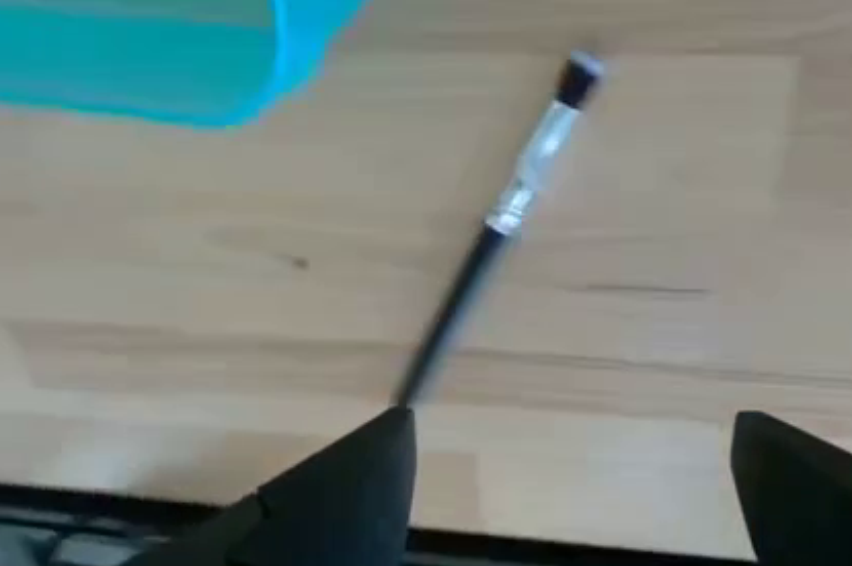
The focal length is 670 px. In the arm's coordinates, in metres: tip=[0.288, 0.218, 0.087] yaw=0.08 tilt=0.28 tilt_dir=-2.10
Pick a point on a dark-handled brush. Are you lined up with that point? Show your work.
Dark-handled brush: pixel (497, 224)
Going straight down, the gripper lands at: (611, 201)
Error right in the image ≈ -0.033 m
Error up in the image ≈ -0.007 m
Image right, in the arm's axes = (cos(yaw), sin(yaw)) = (cos(0.08), sin(0.08)) = (0.997, 0.080)
Image up, in the arm's axes = (-sin(yaw), cos(yaw)) = (-0.080, 0.997)
Move = error right × image right + error up × image up = -0.033 × (0.997, 0.080) + (-0.007) × (-0.080, 0.997) = (-0.032, -0.010) m
Goal = tip + move = (0.288, 0.218) + (-0.032, -0.010) = (0.256, 0.208) m
Length of the move = √((-0.032)² + (-0.010)²) = 0.034 m
Lined up (within 0.02 m)? 0.034 ≥ 0.02, so no
